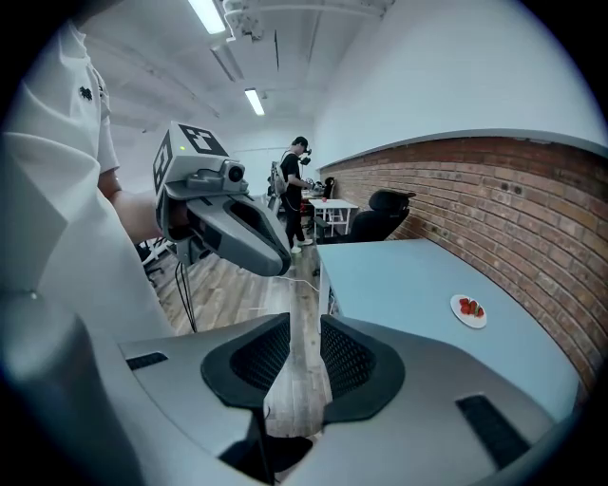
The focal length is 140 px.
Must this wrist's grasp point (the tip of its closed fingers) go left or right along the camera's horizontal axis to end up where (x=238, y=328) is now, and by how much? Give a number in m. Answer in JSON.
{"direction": "left", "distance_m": 0.034}

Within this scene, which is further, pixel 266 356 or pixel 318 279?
pixel 318 279

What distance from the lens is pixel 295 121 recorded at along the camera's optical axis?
3.485m

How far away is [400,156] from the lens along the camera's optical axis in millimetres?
983

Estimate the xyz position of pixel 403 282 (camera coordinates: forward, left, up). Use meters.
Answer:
(0.478, -0.371, -0.147)

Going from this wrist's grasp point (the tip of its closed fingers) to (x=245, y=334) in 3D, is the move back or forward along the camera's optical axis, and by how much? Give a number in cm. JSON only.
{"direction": "back", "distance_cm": 3.5}

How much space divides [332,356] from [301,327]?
3.891 ft

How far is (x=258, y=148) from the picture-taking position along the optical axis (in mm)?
3737

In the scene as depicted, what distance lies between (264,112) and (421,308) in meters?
4.777

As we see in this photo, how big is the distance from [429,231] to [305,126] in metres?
4.465

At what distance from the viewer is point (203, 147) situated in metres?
0.109

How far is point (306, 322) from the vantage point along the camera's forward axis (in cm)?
115.1

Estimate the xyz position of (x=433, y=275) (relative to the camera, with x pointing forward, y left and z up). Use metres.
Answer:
(0.490, -0.548, -0.137)

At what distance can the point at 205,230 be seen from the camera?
10.4 cm

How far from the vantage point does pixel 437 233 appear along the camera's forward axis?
741 millimetres

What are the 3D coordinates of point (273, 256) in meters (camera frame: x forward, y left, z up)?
(0.109, 0.025, -0.010)

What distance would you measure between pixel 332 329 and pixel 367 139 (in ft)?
5.666

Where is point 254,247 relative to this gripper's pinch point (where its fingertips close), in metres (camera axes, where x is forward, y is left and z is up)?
(-0.002, 0.032, 0.050)

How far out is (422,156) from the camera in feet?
2.512

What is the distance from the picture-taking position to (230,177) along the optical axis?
0.136m

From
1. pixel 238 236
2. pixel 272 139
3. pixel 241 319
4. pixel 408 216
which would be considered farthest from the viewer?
pixel 272 139

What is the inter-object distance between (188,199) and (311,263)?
1.936 metres

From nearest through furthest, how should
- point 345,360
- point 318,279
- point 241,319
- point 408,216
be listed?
point 345,360, point 408,216, point 241,319, point 318,279

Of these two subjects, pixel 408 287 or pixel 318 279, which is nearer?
pixel 408 287

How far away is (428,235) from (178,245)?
1206mm

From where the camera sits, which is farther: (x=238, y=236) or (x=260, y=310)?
(x=260, y=310)

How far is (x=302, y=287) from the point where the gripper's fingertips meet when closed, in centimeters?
152.2
